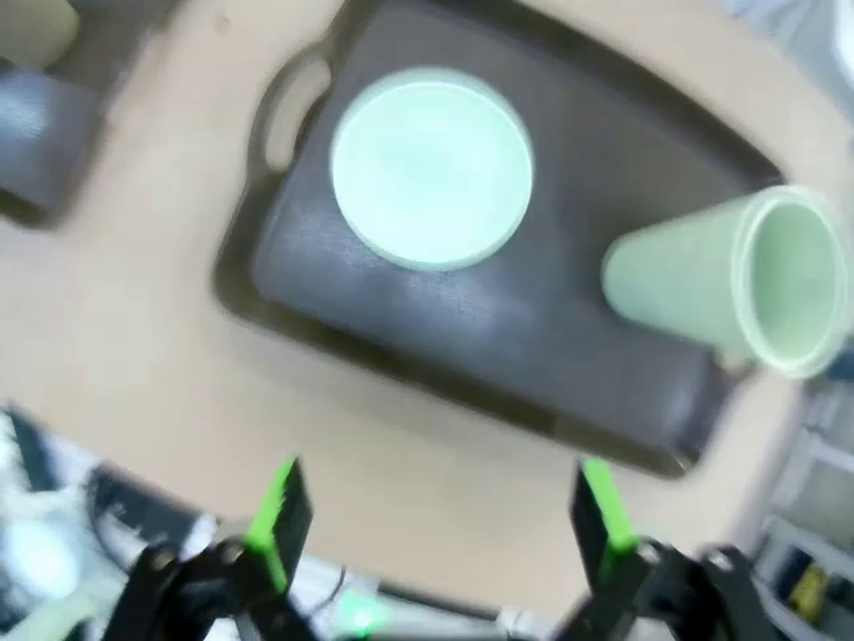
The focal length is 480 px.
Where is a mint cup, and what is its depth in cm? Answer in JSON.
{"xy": [721, 287], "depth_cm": 18.7}
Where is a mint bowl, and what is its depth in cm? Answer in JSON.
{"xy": [429, 166], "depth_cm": 28.6}
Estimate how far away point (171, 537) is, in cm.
46.5
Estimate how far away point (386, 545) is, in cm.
35.0
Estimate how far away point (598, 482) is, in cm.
11.8
